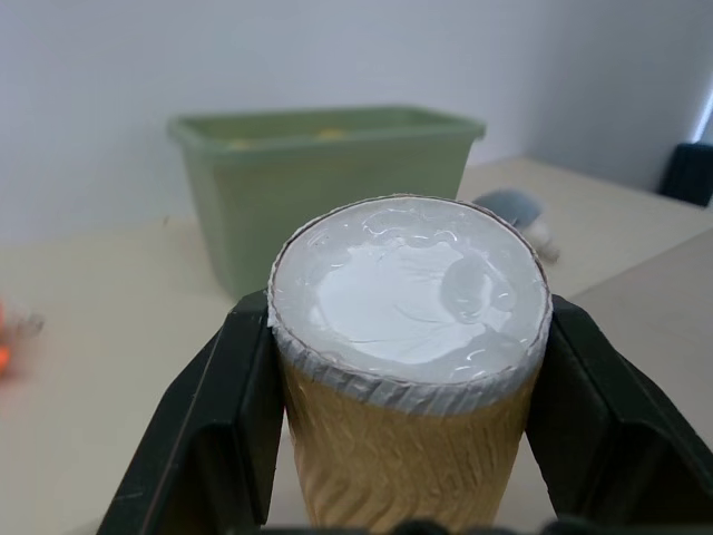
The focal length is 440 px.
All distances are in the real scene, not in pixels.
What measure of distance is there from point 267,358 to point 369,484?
0.026 metres

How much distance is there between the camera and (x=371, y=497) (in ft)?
0.241

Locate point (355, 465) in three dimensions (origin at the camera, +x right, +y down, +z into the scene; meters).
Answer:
(0.000, 0.032, 0.071)

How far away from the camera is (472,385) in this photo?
6.1 cm

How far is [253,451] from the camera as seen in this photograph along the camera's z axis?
2.38 inches

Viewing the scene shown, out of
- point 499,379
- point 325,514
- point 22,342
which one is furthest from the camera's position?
point 22,342

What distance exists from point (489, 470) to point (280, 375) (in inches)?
1.55

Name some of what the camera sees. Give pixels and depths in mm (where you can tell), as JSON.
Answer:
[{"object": "green bin", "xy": [323, 183]}, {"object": "held cup", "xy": [408, 356], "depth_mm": 65}]

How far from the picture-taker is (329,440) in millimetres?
71

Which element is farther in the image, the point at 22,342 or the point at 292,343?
the point at 22,342

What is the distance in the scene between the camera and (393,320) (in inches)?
2.84

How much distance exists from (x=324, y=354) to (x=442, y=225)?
0.132 ft

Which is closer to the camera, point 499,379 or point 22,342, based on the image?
point 499,379

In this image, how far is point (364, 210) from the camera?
9.5 cm

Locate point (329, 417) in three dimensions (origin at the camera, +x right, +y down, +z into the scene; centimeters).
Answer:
(-0.4, 2.3, 6.9)

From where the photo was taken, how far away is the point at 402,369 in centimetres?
6.3

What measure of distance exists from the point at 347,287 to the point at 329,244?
13 millimetres

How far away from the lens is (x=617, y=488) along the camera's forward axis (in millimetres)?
62
